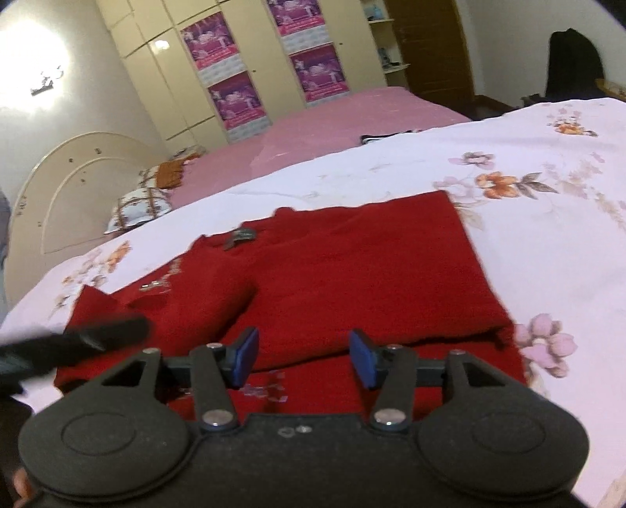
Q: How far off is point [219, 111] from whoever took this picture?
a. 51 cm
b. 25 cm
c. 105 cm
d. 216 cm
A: d
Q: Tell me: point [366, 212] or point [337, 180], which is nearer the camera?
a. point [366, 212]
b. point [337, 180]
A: a
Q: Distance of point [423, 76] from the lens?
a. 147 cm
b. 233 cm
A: b
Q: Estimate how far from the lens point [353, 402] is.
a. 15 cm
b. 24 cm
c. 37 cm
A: a
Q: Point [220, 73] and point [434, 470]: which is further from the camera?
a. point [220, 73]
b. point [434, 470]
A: a
